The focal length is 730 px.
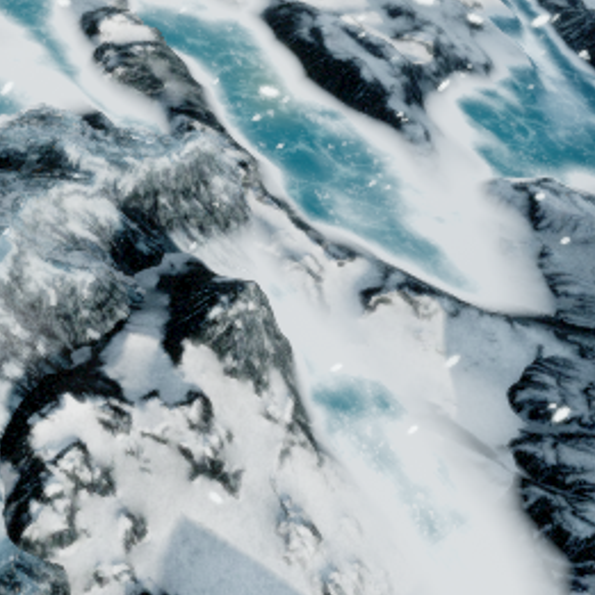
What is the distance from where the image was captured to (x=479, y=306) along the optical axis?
261 inches

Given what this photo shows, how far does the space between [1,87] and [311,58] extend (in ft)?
12.4

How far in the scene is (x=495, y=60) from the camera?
11.2 metres

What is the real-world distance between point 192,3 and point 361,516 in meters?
6.73

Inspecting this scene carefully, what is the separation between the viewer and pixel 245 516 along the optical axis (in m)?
4.14

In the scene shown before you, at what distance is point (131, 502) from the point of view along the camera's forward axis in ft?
12.3

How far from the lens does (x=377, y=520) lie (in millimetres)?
4778

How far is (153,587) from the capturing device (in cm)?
360

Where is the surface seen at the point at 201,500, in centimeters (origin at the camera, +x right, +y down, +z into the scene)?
(-54, 105, 402)

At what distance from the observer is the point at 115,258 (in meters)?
4.91

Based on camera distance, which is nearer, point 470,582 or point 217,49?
point 470,582

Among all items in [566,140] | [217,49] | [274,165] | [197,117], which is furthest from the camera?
[566,140]

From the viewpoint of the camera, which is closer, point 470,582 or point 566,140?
point 470,582

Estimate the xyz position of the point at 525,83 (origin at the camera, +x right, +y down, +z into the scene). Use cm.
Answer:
(332, -327, 1137)

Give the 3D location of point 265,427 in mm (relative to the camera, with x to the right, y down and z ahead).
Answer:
(-227, 741, 4497)

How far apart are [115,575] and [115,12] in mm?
5731

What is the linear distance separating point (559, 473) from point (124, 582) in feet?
10.2

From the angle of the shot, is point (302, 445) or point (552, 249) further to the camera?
point (552, 249)

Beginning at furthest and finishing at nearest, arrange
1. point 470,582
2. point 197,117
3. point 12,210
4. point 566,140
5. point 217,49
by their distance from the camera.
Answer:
point 566,140
point 217,49
point 197,117
point 470,582
point 12,210

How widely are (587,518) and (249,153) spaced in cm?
369

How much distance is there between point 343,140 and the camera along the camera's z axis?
8.07 m

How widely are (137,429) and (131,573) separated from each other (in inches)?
27.7

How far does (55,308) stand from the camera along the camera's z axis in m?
4.20
